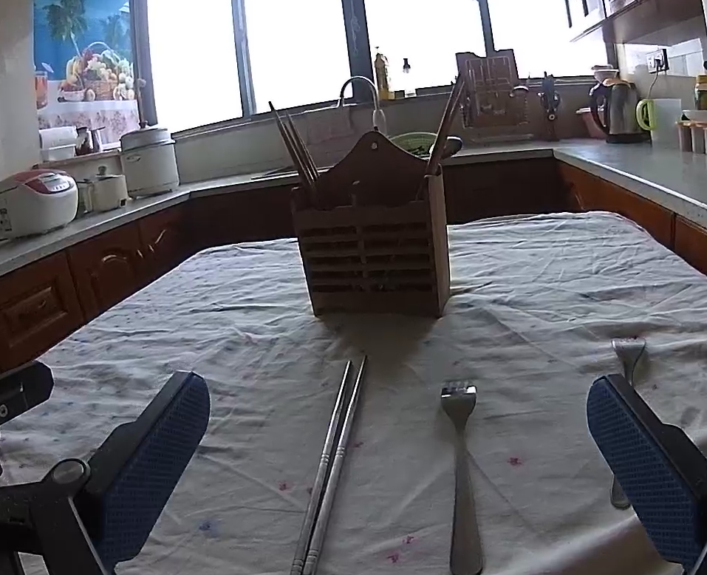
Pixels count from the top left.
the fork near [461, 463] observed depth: 24.5 cm
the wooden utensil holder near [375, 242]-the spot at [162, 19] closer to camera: the wooden utensil holder near [375, 242]
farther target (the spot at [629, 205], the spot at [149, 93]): the spot at [149, 93]
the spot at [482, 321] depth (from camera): 41.5 cm
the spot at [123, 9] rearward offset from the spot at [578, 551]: 192.8 cm
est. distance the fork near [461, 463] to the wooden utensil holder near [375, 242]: 25.0 cm
